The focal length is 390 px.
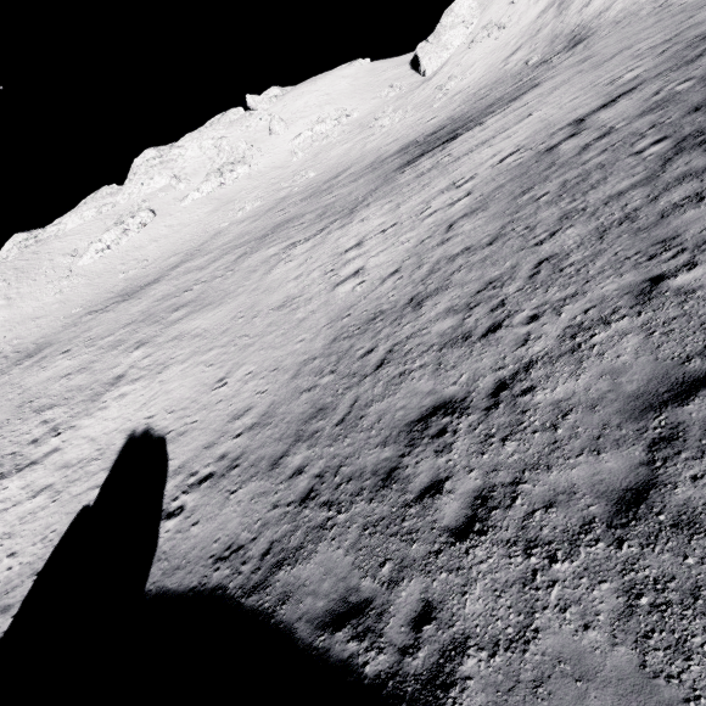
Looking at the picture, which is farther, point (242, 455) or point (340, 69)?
point (340, 69)

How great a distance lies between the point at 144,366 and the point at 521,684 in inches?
911

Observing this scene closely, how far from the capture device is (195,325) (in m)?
24.0

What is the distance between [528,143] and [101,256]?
175 feet

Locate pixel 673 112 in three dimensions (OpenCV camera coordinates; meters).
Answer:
(9.30, -6.98, 11.30)

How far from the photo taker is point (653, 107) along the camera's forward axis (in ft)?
40.5

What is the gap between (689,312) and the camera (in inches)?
250

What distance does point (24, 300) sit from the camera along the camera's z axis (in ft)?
151

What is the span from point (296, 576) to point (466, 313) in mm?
7320

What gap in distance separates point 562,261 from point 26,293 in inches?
2313

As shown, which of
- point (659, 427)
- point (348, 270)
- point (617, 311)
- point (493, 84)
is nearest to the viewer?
point (659, 427)

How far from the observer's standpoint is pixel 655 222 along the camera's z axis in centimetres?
837

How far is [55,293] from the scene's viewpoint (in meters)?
46.1

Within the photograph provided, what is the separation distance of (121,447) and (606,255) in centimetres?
1908

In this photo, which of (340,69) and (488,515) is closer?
(488,515)

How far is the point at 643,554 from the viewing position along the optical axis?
4.48 m

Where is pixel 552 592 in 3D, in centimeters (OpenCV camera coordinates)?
(239, 287, 477)

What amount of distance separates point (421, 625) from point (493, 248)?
1012cm

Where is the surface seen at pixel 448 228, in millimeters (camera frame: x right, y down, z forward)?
(3720, -4880, 15158)

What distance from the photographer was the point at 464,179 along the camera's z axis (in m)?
18.0

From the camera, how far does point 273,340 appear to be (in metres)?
17.4

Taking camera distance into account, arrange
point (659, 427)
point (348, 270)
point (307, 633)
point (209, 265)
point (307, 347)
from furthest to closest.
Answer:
point (209, 265)
point (348, 270)
point (307, 347)
point (307, 633)
point (659, 427)

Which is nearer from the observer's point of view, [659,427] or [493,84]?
[659,427]
